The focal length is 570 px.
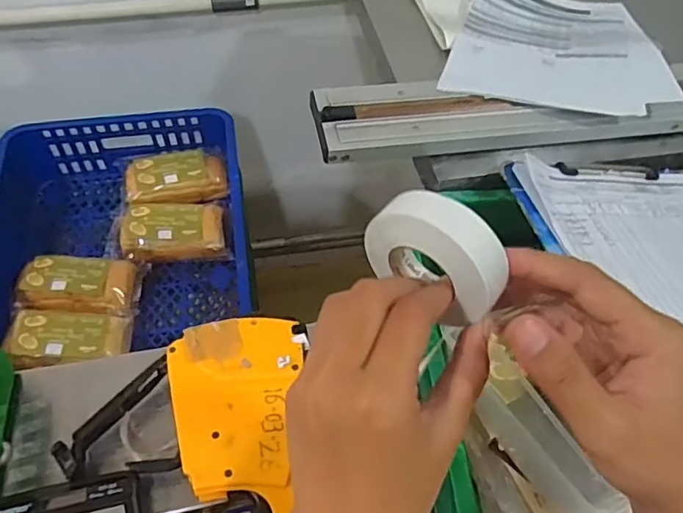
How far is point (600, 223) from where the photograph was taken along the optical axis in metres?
0.539

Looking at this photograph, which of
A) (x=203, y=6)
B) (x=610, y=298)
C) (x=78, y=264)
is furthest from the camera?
(x=203, y=6)

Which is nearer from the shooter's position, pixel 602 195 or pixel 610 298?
pixel 610 298

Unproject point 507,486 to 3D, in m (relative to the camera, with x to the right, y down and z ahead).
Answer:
(0.141, 0.195, 0.484)

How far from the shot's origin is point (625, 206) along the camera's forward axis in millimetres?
566

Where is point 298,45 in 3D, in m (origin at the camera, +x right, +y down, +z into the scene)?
(-0.096, -0.472, 1.279)

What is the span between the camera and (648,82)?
2.084ft

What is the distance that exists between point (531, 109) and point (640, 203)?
0.154 m

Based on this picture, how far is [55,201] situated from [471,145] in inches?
34.00

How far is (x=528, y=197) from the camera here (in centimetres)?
55.6

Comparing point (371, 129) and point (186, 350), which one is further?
point (371, 129)

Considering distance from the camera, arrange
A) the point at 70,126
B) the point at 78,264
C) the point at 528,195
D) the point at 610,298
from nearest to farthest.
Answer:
the point at 610,298
the point at 528,195
the point at 78,264
the point at 70,126

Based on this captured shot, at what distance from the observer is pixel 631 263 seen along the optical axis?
0.501 m

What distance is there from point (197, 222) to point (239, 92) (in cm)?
49.7

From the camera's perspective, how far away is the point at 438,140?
603mm

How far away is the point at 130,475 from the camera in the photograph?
469 millimetres

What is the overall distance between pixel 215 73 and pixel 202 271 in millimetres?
556

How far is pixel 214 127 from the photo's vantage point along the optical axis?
112.6 cm

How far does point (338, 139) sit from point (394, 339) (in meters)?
0.403

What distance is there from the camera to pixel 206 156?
1139mm

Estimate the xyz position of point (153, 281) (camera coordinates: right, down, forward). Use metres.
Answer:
(-0.336, 0.044, 1.016)

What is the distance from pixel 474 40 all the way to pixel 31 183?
863mm

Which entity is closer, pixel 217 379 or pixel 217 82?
pixel 217 379
